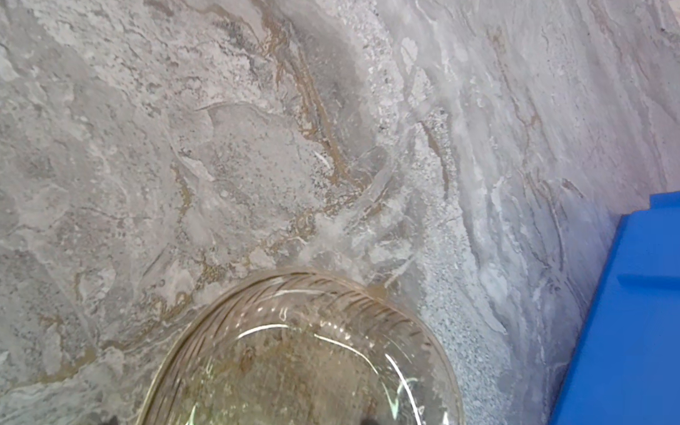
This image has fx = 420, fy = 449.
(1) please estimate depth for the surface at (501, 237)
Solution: Around 25.9 cm.
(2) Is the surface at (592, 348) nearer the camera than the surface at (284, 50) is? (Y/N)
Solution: N
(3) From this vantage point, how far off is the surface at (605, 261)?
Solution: Around 32.1 cm.
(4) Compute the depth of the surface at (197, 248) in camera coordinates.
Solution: About 15.1 cm from the camera.
